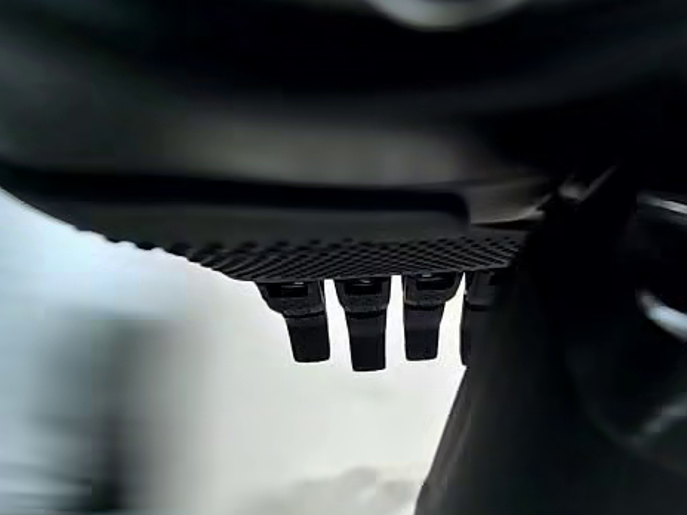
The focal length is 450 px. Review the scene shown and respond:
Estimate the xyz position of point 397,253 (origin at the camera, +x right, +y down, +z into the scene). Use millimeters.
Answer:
(10, -1, 86)

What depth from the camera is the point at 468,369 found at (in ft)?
0.234

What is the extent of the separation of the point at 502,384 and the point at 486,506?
0.018 meters

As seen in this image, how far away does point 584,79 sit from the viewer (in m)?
0.045

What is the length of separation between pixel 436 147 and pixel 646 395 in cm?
3.6

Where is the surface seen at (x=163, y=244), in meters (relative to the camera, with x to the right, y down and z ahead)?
(-0.030, -0.002, 0.082)

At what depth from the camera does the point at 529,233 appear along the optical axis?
6.8 centimetres

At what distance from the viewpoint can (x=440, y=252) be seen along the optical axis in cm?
8.3

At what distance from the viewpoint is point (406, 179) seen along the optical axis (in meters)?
0.062

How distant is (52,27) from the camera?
0.051 m

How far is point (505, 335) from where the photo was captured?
0.058m

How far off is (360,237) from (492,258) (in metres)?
0.025

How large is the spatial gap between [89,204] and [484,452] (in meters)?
0.064

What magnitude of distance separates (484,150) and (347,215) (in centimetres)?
2.4

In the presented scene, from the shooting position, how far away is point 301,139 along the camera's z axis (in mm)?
58

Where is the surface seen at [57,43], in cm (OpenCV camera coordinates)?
(-2.9, -2.1, 5.3)

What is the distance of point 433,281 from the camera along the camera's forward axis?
12.5 centimetres
